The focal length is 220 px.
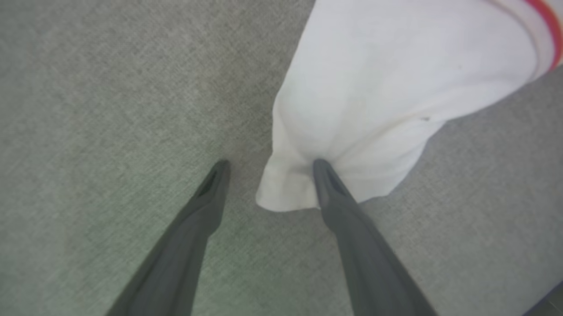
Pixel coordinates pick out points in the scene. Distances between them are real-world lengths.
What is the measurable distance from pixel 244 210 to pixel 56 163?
0.075m

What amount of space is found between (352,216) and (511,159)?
0.257 feet

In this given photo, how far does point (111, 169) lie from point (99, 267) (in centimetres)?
4.5

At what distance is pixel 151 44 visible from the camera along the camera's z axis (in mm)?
73

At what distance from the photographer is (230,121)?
0.256 ft

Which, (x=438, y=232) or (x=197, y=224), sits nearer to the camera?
(x=197, y=224)

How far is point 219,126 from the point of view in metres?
0.078

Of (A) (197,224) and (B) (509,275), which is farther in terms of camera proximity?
(B) (509,275)

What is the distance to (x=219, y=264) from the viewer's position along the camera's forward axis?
8.9 cm

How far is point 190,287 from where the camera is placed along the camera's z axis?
6.4 centimetres

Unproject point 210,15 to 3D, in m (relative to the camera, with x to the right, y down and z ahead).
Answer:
(-0.023, -0.046, 0.072)

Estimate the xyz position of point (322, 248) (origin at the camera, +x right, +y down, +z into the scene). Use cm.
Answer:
(1.8, 4.1, 9.0)

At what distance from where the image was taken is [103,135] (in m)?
0.078

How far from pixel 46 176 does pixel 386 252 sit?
12.6 cm

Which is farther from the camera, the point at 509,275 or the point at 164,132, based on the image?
the point at 509,275

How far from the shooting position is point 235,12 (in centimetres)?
7.2

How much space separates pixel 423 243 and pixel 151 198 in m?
0.116

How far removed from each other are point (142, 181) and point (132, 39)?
0.169 feet

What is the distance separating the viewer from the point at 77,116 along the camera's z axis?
0.077m

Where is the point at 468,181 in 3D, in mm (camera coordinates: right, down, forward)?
(81, 13, 88)

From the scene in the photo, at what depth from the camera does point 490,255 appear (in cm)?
9.7
